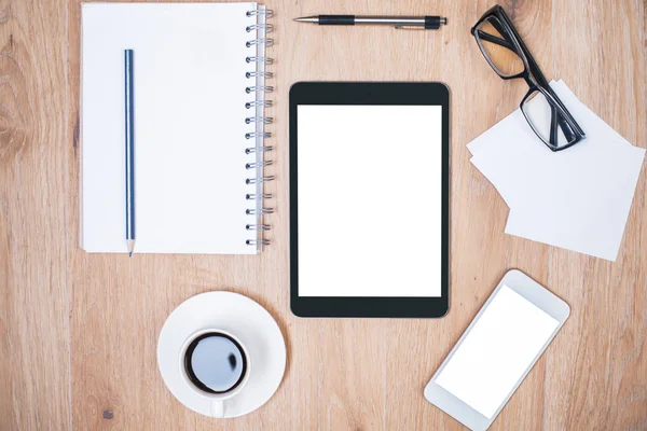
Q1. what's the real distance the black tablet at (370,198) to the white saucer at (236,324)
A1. 15.8 cm

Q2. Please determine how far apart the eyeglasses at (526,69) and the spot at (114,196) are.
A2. 36.8 cm

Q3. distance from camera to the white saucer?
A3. 55.1 cm

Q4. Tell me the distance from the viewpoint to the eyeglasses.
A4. 54.0 cm

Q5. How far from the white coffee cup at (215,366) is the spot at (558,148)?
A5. 34.0 cm

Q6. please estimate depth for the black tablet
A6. 55.3 cm

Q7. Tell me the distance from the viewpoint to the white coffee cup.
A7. 52.5 cm

